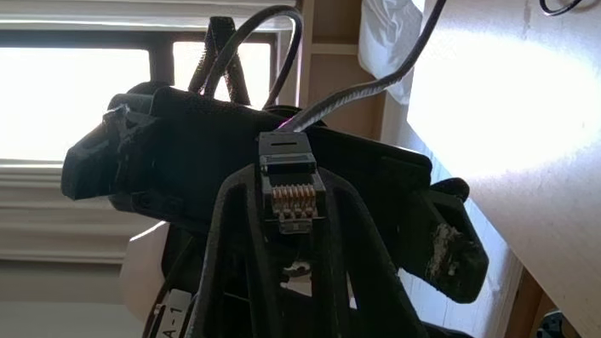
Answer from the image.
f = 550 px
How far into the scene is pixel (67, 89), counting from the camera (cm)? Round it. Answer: Roughly 314 centimeters.
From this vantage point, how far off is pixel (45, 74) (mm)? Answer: Roughly 3108 millimeters from the viewpoint.
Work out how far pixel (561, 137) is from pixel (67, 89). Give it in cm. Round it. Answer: Somewhere around 305 centimeters.
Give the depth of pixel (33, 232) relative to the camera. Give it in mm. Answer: Pixel (33, 232) sits about 3360 millimeters away.
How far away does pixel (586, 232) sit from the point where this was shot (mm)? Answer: I'd estimate 566 millimeters.
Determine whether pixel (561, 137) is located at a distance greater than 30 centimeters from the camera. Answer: yes
